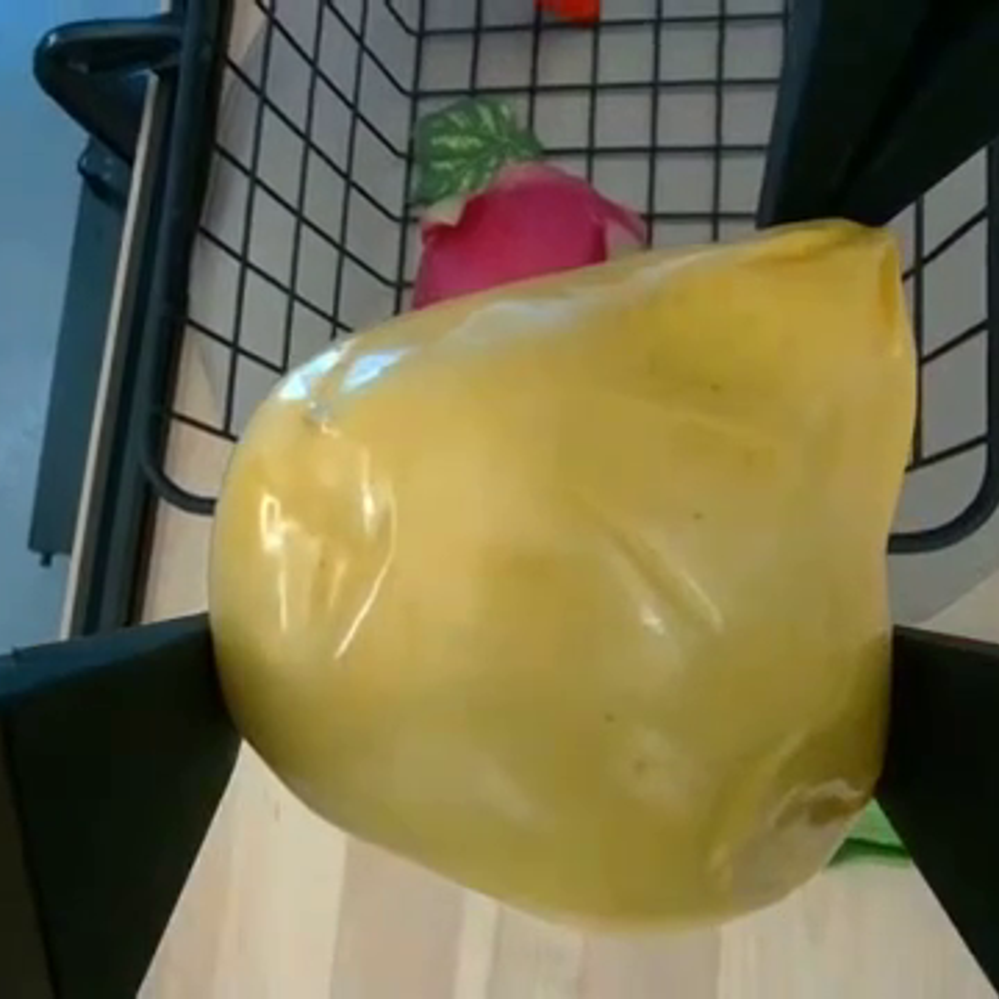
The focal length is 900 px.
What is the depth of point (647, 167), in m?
0.365
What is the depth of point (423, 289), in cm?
28.3
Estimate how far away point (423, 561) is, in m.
0.082
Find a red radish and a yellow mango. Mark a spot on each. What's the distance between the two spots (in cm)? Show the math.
Red radish: at (523, 228), depth ≈ 27.0 cm
Yellow mango: at (548, 556), depth ≈ 8.0 cm
Offset in the image plane ≈ 8.9 cm
Depth offset = 27.0 - 8.0 = 19.0 cm
Straight-line distance = sqrt(offset in the image plane^2 + depth offset^2) = sqrt(8.9^2 + 19.0^2) = 21.0 cm
